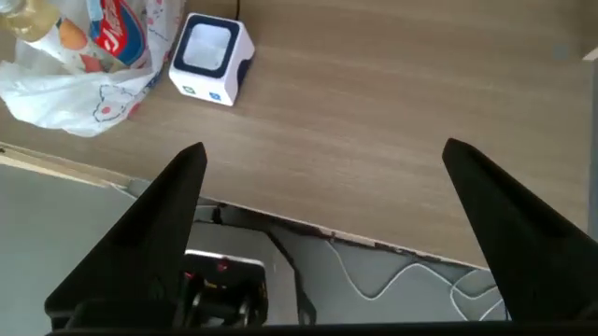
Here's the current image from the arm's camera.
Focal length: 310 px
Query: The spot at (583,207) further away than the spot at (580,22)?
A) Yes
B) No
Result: B
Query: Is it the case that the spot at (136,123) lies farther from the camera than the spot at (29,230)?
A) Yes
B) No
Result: B
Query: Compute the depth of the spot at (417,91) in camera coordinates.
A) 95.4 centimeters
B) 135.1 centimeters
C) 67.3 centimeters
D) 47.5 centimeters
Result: D
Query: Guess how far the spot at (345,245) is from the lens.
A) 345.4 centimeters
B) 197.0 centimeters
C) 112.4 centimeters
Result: C
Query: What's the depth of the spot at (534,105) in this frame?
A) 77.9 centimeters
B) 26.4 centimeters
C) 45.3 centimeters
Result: C
